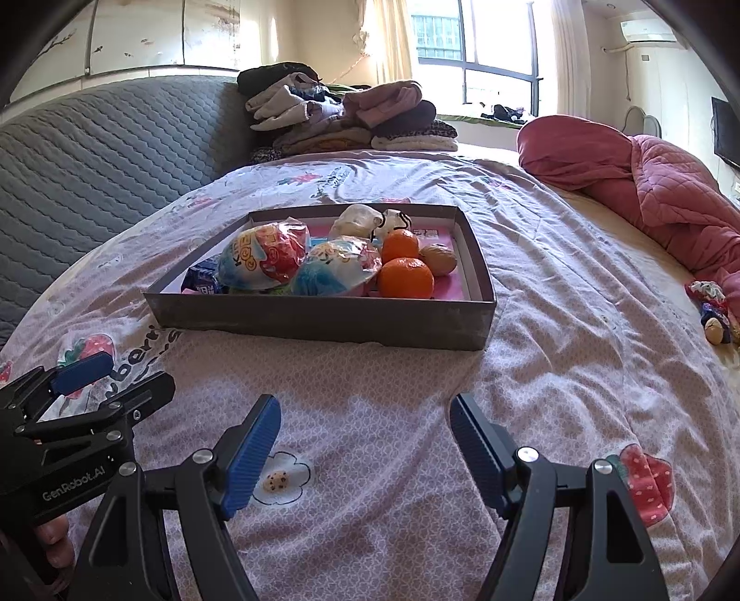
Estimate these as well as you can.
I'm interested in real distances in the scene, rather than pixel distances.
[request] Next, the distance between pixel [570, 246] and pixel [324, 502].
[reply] Approx. 38.5 centimeters.
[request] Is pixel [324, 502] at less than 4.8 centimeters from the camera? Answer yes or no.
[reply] No.
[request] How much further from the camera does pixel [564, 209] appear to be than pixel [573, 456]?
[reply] Approx. 26.8 centimeters.
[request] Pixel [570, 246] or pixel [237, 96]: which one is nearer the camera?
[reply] Pixel [570, 246].
